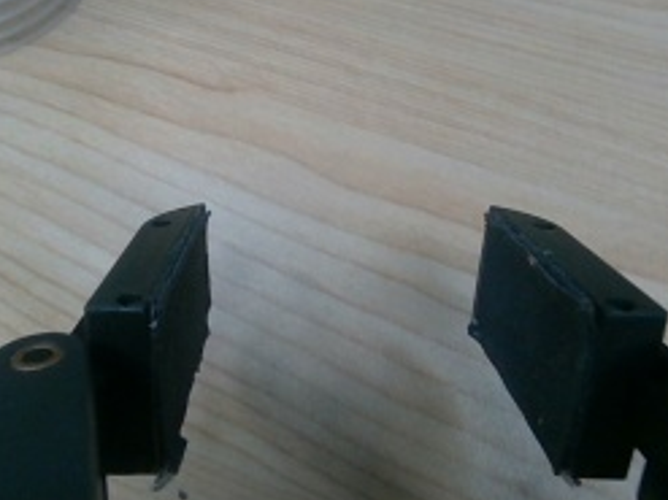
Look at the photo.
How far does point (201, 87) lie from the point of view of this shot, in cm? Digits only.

15.8

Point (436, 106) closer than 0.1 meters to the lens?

nope

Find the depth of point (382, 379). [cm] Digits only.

12.1

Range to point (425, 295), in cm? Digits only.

13.1

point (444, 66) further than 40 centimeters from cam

nope

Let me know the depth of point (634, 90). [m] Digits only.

0.168

